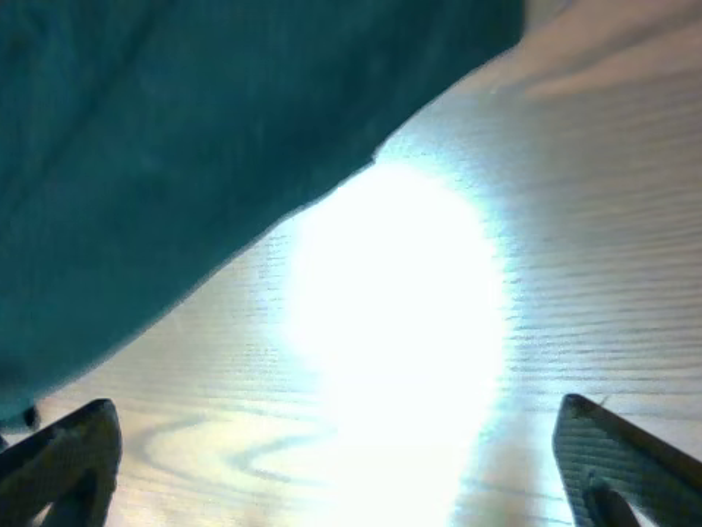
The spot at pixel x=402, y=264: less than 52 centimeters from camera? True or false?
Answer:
True.
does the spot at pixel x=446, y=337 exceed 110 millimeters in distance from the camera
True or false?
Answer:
True.
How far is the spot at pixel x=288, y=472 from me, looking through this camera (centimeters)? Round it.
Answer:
About 34 centimeters.
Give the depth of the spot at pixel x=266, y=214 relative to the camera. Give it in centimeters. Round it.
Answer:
24 centimeters.
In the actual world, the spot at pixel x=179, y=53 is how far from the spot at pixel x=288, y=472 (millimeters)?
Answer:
Best guess: 280 millimeters.
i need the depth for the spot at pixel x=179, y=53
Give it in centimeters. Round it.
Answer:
Roughly 20 centimeters.
